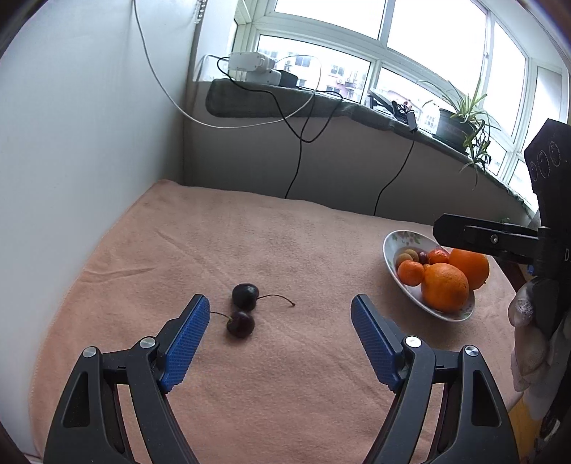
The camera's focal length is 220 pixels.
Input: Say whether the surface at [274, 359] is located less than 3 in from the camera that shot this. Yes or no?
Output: no
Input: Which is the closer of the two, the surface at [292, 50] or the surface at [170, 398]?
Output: Between the surface at [292, 50] and the surface at [170, 398], the one closer to the camera is the surface at [170, 398].
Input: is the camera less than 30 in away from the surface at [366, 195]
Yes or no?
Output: yes
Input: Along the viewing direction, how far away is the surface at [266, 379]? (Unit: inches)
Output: Along the camera's viewing axis, the surface at [266, 379] is 5.9 in out.
